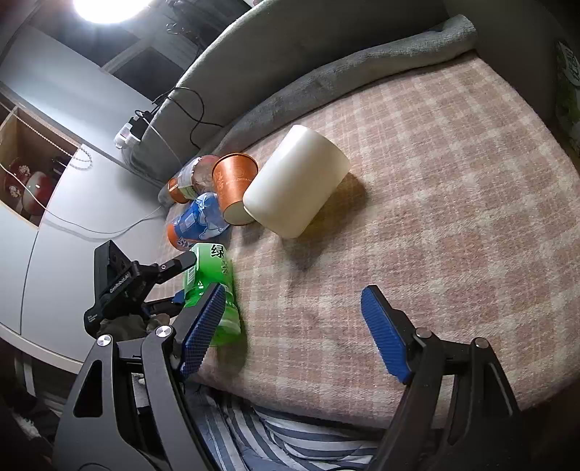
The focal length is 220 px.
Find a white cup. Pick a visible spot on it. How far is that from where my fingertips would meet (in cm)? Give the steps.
Where the fingertips would meet: at (293, 290), depth ≈ 12.9 cm
White cup: at (307, 167), depth ≈ 18.4 cm
Forward = object depth − fingertip depth = 18.4 − 12.9 = 5.5 cm
Right of the fingertips ≈ 1.2 cm
Down from the fingertips ≈ -8.9 cm
Total distance = √(forward² + right² + down²) = √(5.5² + 1.2² + (-8.9)²) = 10.5 cm
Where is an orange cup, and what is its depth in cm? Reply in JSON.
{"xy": [234, 172], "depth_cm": 28.0}
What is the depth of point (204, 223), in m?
0.297
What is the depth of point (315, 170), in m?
0.185
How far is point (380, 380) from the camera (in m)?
0.124
